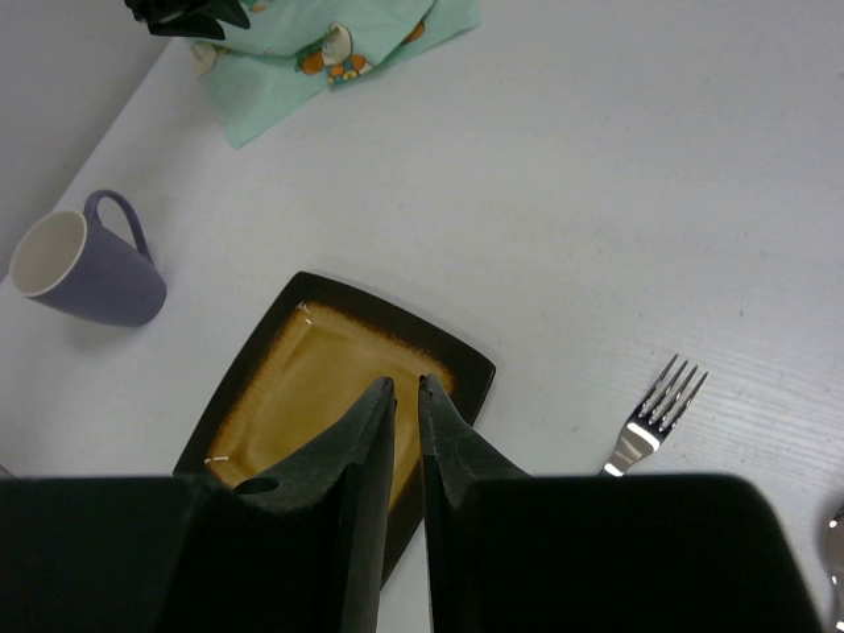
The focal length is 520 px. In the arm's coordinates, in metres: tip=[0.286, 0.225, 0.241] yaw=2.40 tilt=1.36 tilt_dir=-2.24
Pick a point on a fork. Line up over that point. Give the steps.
Fork: pixel (652, 421)
Spot straight below the gripper: (528, 497)
Gap right in the picture ≈ 0.080 m
Gap up in the picture ≈ 0.041 m
Picture right, in the arm's axes = (cos(yaw), sin(yaw)) = (cos(2.40), sin(2.40)) = (-0.737, 0.675)
Picture up, in the arm's axes = (-sin(yaw), cos(yaw)) = (-0.675, -0.737)
Move = gap right × picture right + gap up × picture up = 0.080 × (-0.737, 0.675) + 0.041 × (-0.675, -0.737) = (-0.087, 0.024) m
Goal = tip + move = (0.286, 0.225) + (-0.087, 0.024) = (0.199, 0.249) m
Distance to move = √((-0.087)² + 0.024²) = 0.090 m
Lined up before moving (within 0.02 m)? 0.090 ≥ 0.02, so no
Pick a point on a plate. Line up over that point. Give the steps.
Plate: pixel (330, 336)
Spot straight below the gripper: (528, 497)
Gap right in the picture ≈ -0.142 m
Gap up in the picture ≈ 0.129 m
Picture right, in the arm's axes = (cos(yaw), sin(yaw)) = (cos(2.40), sin(2.40)) = (-0.737, 0.675)
Picture up, in the arm's axes = (-sin(yaw), cos(yaw)) = (-0.675, -0.737)
Move = gap right × picture right + gap up × picture up = -0.142 × (-0.737, 0.675) + 0.129 × (-0.675, -0.737) = (0.018, -0.191) m
Goal = tip + move = (0.286, 0.225) + (0.018, -0.191) = (0.304, 0.034) m
Distance to move = √(0.018² + (-0.191)²) = 0.192 m
Lined up before moving (within 0.02 m)? 0.192 ≥ 0.02, so no
